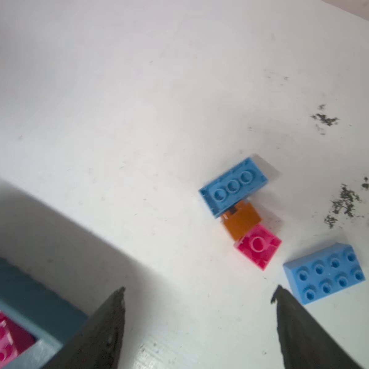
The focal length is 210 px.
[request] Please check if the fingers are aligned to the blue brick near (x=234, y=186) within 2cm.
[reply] no
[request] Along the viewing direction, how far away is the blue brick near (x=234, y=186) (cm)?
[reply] 21.5
